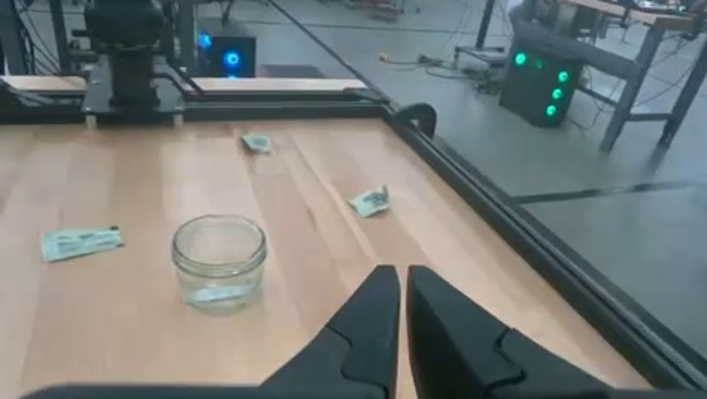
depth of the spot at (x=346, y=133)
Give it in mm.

That's 712mm.

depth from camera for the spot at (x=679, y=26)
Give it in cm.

Estimated at 275.4cm.

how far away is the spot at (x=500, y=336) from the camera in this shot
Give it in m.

0.070m, roughly.

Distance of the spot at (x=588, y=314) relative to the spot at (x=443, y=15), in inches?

Around 194.2in, point to point.

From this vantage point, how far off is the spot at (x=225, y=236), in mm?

It's roughly 392mm from the lens.

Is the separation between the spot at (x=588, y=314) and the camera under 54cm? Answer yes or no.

yes

